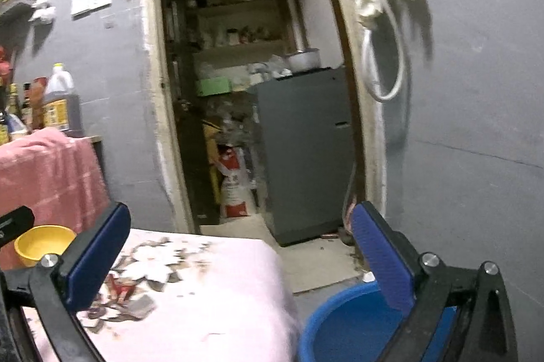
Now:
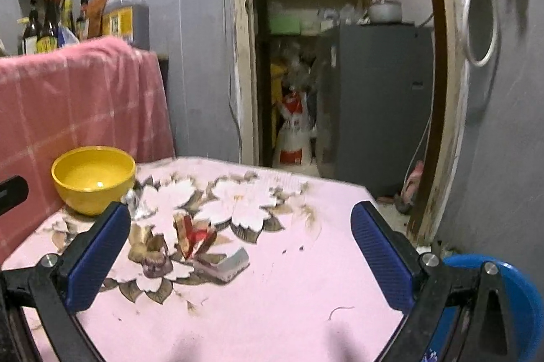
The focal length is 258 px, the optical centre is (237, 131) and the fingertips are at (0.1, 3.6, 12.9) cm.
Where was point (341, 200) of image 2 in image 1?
[235, 254]
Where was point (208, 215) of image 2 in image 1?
[130, 274]
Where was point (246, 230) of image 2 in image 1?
[156, 283]
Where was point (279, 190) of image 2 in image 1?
[182, 250]
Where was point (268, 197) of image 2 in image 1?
[173, 257]
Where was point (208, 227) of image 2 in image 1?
[130, 282]
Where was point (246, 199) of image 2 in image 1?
[157, 259]
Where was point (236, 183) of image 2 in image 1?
[151, 248]
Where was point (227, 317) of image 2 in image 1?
[138, 340]
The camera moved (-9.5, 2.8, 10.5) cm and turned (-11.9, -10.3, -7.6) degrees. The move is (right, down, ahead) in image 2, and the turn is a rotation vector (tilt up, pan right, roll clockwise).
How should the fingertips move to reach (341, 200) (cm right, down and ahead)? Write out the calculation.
Match in image 1: (235, 254)
Lens distortion: too large to triangulate
Estimated depth ~ 32.9 cm
Right of the camera ~ 14.6 cm
Down from the camera ~ 9.6 cm
From the fingertips = (right, down, depth) - fingertips = (14.6, 9.6, 32.9) - (0.1, 3.6, 12.9) = (14.5, 6.0, 20.0) cm
Between the fingers? no
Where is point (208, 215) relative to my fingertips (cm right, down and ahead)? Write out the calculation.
Match in image 1: (130, 274)
Lens distortion: too large to triangulate
Estimated depth ~ 32.1 cm
Right of the camera ~ -3.7 cm
Down from the camera ~ 10.9 cm
From the fingertips = (right, down, depth) - fingertips = (-3.7, 10.9, 32.1) - (0.1, 3.6, 12.9) = (-3.8, 7.3, 19.2) cm
Between the fingers? no
